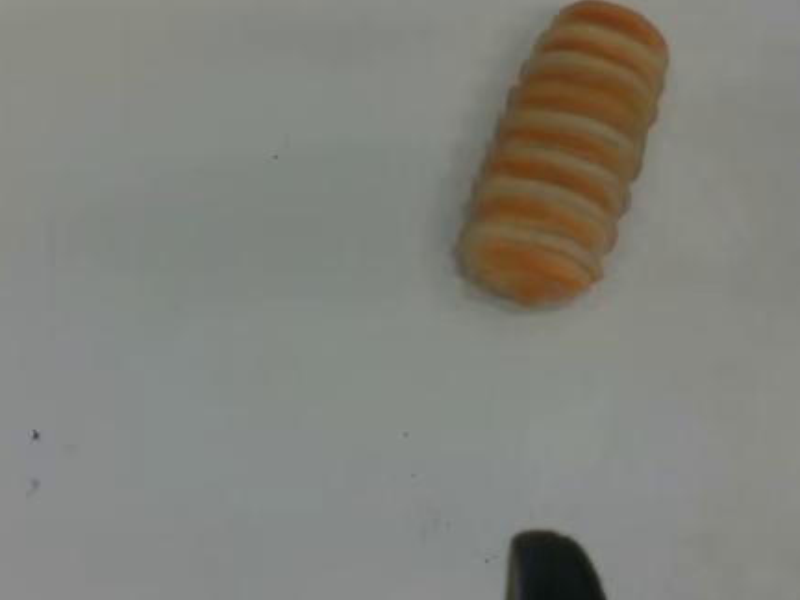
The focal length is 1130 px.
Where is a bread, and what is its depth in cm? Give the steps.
Pixel: (563, 163)
Edge pixels: (498, 129), (636, 177)
Size in pixels = sqrt((636 - 498)^2 + (177 - 129)^2) = 146 px
Physical size: about 6.4 cm
Depth = focal length * physical size / size in pixels = 1130 * 6.4 / 146 = 49.5 cm
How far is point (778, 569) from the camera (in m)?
0.470
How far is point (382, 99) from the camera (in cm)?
53.3
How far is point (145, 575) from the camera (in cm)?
46.0
